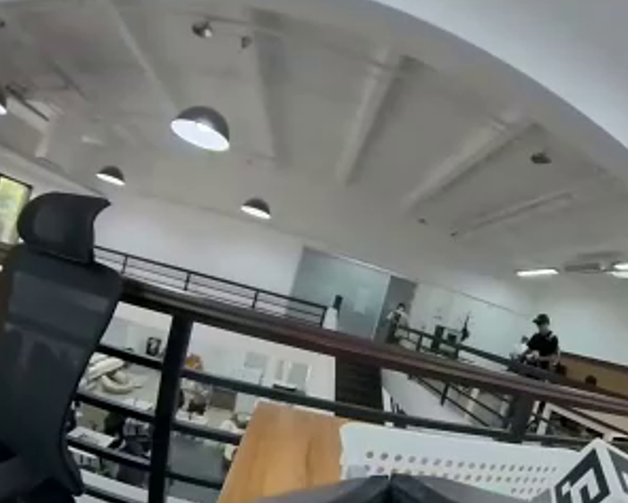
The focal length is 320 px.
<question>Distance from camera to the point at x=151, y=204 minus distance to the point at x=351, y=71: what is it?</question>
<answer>approx. 3.17 metres</answer>
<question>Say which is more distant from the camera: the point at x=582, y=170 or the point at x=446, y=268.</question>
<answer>the point at x=446, y=268</answer>
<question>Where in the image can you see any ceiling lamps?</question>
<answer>x=202, y=130</answer>
